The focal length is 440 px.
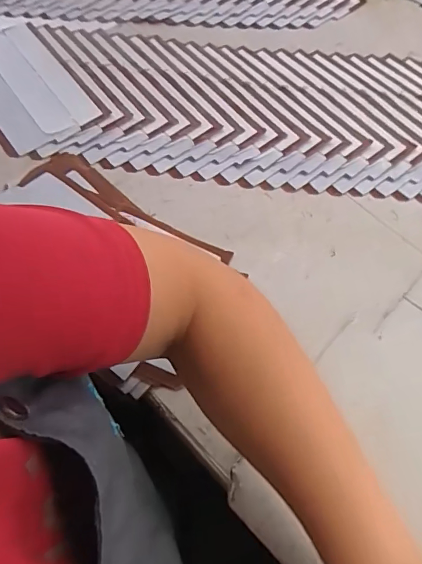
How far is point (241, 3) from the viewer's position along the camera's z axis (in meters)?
0.640

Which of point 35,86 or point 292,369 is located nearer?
point 292,369

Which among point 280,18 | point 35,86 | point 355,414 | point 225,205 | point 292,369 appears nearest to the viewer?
point 292,369

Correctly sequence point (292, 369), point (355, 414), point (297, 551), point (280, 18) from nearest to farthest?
1. point (292, 369)
2. point (297, 551)
3. point (355, 414)
4. point (280, 18)

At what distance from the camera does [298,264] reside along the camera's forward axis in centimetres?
44.7

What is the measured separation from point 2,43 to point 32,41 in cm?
4.2

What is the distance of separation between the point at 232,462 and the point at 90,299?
209 millimetres

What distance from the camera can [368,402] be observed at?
384 millimetres

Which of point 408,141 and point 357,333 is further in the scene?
point 408,141

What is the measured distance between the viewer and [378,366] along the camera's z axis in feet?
1.306

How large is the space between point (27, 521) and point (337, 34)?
2.214 feet

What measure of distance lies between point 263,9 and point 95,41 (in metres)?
0.263

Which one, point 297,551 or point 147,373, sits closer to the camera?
point 297,551

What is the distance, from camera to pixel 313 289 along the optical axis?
436mm

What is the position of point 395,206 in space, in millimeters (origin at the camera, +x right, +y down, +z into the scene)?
(211, -86, 473)

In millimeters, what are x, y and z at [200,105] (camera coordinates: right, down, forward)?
(-14, -228, 543)

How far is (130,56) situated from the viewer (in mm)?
600

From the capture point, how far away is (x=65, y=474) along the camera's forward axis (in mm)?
232

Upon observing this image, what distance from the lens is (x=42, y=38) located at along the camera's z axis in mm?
622

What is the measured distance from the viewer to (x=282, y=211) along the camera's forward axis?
1.562ft

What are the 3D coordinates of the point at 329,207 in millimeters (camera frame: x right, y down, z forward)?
(136, -85, 479)

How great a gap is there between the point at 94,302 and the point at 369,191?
37.2 cm

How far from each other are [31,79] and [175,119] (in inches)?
8.23
